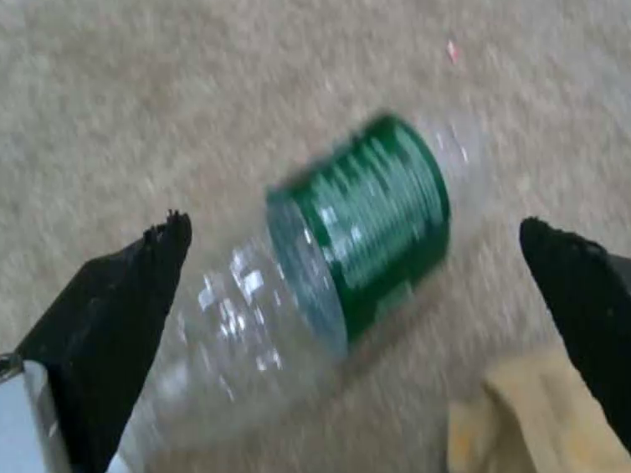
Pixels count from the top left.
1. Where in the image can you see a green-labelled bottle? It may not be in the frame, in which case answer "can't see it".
column 357, row 238
